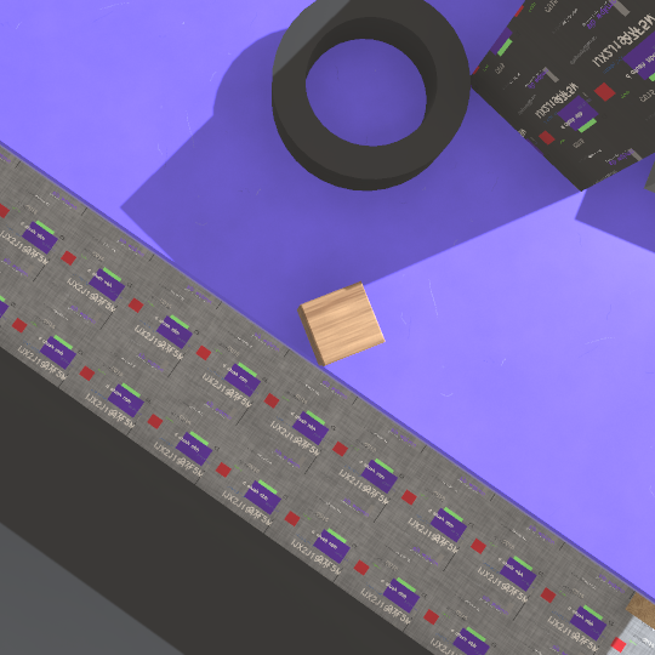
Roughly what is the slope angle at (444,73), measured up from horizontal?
0 deg
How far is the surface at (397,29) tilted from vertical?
1 deg
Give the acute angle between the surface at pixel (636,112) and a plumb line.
0 deg
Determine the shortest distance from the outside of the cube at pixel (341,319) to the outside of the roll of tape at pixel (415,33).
60 millimetres
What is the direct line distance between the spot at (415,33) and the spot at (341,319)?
173 millimetres
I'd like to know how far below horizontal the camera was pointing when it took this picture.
83 deg
